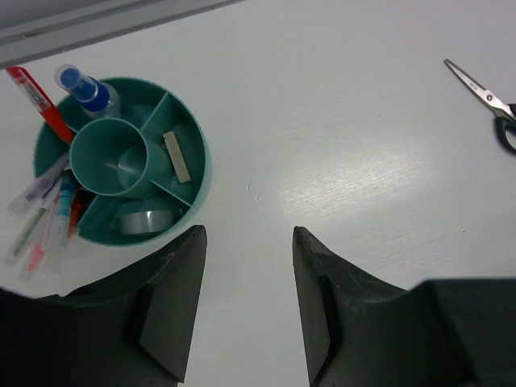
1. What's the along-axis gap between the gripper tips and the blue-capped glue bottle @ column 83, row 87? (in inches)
about 4.6 in
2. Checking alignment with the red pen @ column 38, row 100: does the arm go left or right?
left
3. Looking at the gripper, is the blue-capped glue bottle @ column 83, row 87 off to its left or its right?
left
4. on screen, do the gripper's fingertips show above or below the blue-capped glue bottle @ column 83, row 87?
below
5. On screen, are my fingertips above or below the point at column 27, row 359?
above
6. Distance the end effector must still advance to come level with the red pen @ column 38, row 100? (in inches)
about 5.2 in
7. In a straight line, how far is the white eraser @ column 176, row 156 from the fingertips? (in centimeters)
about 19.3 cm
